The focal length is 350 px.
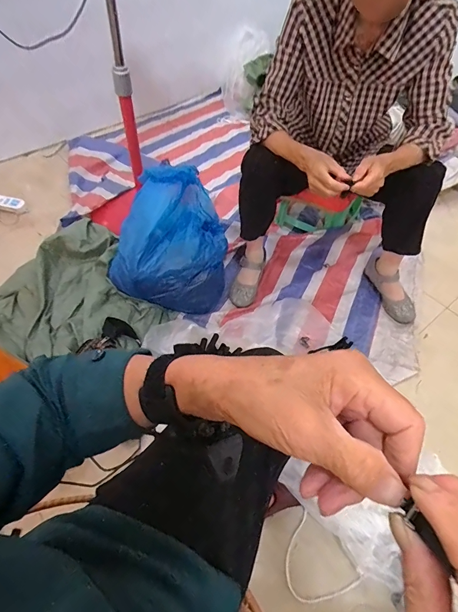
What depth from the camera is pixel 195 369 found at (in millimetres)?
223

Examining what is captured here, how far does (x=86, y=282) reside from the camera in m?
1.206

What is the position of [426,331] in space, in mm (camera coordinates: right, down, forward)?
(615, 78, 1081)

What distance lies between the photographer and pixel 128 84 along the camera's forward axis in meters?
1.056

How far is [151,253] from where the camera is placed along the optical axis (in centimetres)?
101.5

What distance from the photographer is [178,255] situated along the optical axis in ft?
3.269

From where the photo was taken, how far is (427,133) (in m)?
0.798

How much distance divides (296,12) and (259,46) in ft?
5.257

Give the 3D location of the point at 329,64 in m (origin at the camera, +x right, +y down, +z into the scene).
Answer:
(0.233, -0.557, 0.801)

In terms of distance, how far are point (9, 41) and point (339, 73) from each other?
0.961 meters

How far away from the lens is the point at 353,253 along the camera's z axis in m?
1.269

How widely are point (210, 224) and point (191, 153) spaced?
0.904m

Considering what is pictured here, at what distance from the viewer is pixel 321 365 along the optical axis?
18.5 cm

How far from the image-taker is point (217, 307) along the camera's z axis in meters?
1.167

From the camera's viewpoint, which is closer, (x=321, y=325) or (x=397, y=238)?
(x=397, y=238)

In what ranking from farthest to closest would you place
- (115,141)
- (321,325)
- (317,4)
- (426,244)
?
(115,141) → (426,244) → (321,325) → (317,4)

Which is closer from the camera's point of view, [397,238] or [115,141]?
[397,238]

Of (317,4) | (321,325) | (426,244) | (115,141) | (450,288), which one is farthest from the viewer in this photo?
(115,141)

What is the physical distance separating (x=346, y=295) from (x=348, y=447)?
3.448 feet

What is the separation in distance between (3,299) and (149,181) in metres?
0.683

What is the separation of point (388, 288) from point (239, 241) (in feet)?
1.716

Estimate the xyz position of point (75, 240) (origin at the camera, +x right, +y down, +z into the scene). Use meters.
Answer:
(-0.545, -0.232, 1.227)

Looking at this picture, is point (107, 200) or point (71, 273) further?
point (107, 200)
